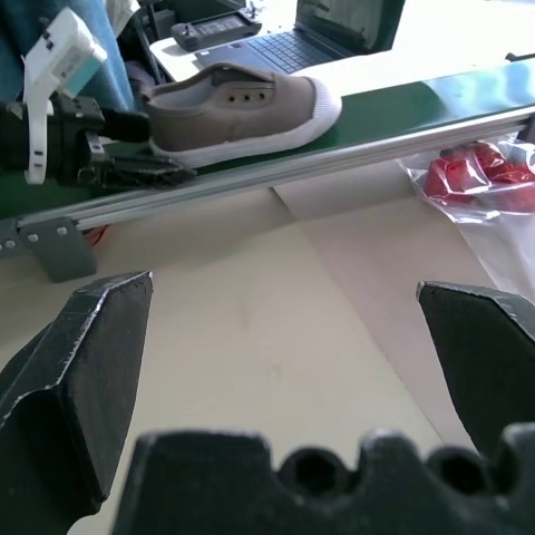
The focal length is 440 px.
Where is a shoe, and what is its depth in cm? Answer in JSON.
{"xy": [232, 112], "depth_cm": 32.6}
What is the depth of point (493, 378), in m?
0.075
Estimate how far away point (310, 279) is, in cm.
36.4
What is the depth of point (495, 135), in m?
0.378
